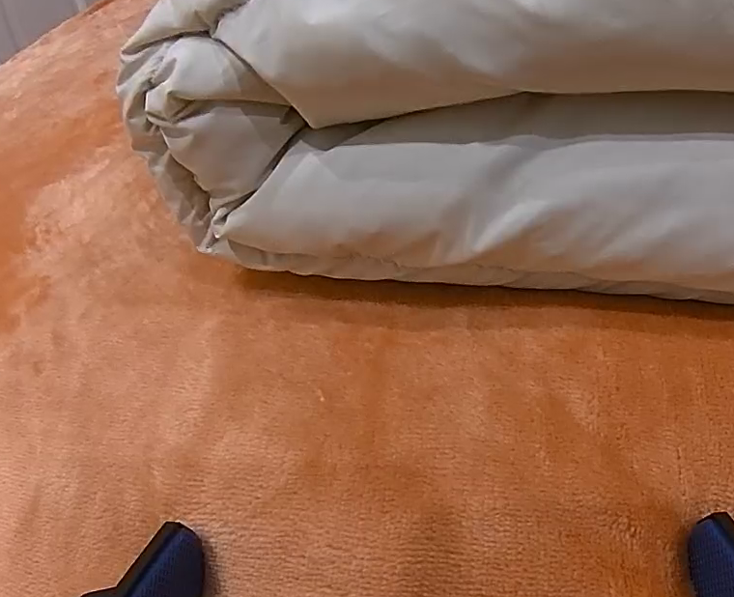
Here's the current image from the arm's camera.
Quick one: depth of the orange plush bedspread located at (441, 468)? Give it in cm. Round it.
11 cm
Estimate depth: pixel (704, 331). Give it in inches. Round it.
5 in
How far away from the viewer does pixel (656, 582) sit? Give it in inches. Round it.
3 in
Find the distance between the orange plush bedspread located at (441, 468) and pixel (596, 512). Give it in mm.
31 mm
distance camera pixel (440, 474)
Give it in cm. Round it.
11 cm
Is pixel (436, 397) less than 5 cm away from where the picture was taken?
No
